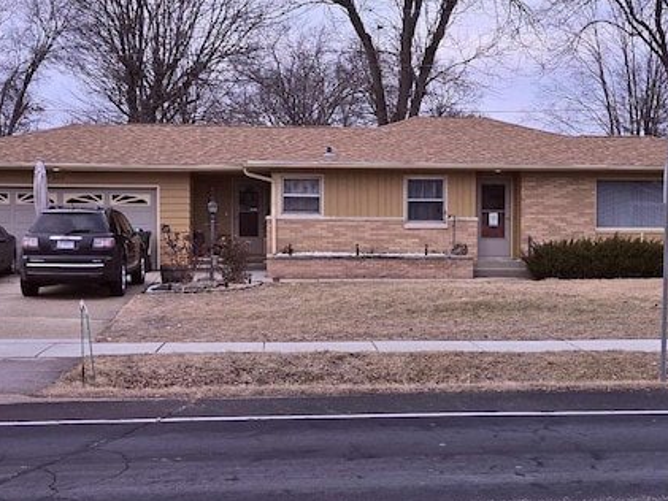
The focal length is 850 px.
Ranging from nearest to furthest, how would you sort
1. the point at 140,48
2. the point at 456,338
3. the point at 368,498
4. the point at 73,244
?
the point at 368,498
the point at 456,338
the point at 73,244
the point at 140,48

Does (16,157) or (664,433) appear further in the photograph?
(16,157)

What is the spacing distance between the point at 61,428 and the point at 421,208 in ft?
50.7

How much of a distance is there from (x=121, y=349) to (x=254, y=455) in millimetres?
5256

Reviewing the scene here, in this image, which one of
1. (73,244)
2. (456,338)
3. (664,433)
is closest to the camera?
(664,433)

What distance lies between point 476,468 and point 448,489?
1.92 ft

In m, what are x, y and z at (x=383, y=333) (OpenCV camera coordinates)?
(0.74, 1.24, 12.73)

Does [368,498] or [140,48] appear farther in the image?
[140,48]

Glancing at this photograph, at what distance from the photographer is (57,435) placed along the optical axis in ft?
24.1

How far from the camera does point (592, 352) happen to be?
11313mm

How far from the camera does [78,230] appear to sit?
16.6 metres

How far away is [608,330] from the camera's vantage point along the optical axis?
13123 millimetres

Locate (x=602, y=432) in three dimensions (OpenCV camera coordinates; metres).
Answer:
(2.35, 1.59, 7.47)

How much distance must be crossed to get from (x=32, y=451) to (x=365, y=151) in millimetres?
16548

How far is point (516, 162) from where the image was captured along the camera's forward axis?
856 inches

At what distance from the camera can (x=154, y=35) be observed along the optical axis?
36141 millimetres

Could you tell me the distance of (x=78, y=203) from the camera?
22803 millimetres

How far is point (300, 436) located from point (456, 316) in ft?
24.0

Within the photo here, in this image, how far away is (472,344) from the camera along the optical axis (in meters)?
11.8

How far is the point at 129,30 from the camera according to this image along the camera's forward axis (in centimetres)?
3585

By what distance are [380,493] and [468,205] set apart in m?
17.0

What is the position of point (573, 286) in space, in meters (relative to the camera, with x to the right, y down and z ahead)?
(5.14, 0.77, 18.21)

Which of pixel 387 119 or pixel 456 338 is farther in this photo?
pixel 387 119
